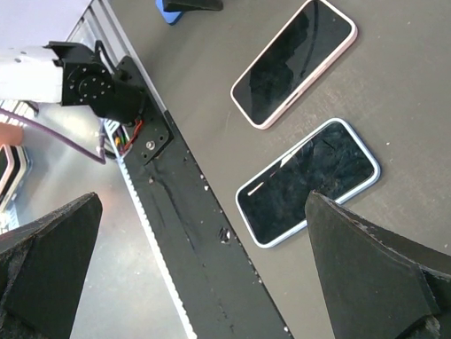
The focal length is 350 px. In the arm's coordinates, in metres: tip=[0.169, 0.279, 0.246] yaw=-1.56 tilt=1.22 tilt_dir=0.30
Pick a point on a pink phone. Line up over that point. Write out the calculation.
Pink phone: pixel (319, 33)
Spot straight below the gripper: (354, 223)
Error right in the picture ≈ -0.015 m
Error up in the picture ≈ 0.202 m
Picture right, in the arm's axes = (cos(yaw), sin(yaw)) = (cos(-1.56), sin(-1.56)) = (0.011, -1.000)
Picture up, in the arm's axes = (-sin(yaw), cos(yaw)) = (1.000, 0.011)
Move = error right × picture right + error up × picture up = -0.015 × (0.011, -1.000) + 0.202 × (1.000, 0.011) = (0.202, 0.017) m
Target = tip + move = (0.169, 0.279) + (0.202, 0.017) = (0.371, 0.296) m
Length of the move = √(0.202² + 0.017²) = 0.203 m
Already lined up (within 0.02 m)? 0.203 ≥ 0.02, so no
